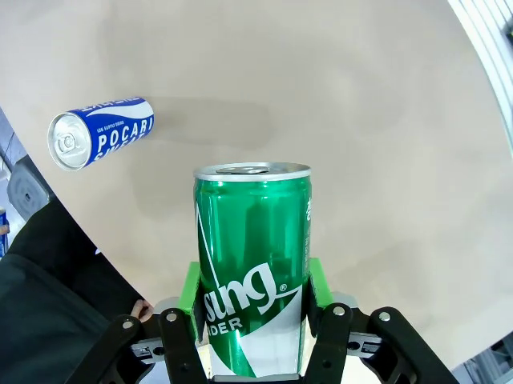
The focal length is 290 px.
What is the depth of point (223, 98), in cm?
30.8
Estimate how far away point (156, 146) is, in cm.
33.7
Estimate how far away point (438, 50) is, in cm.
25.7
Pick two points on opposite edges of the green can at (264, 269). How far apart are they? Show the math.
Physical span ≈ 4.6 cm
Opposite edges: (201, 272), (308, 267)
Span in the image = √((308 − 201)² + (272 − 267)²) = 107 px
